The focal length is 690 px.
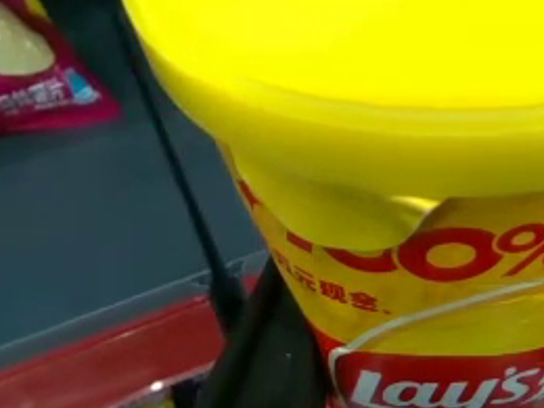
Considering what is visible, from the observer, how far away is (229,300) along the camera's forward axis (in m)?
0.33

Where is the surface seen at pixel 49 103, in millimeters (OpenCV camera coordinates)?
(-126, -57, 431)

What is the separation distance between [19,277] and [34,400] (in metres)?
0.07

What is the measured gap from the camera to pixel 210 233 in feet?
1.18

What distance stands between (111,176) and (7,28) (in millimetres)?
101

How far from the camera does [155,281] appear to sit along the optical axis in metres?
0.34

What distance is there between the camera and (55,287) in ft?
1.13

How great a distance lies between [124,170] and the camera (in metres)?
0.40

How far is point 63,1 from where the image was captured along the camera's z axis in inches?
20.99

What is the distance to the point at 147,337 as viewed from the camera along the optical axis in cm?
31.8

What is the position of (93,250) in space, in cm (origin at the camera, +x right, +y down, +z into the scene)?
(-8.6, 2.4, 35.9)

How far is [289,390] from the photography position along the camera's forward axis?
8.5 cm

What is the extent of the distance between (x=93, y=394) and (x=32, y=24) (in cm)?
22.9

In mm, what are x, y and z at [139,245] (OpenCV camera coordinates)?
(-64, 22, 354)

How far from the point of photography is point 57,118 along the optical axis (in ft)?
1.43
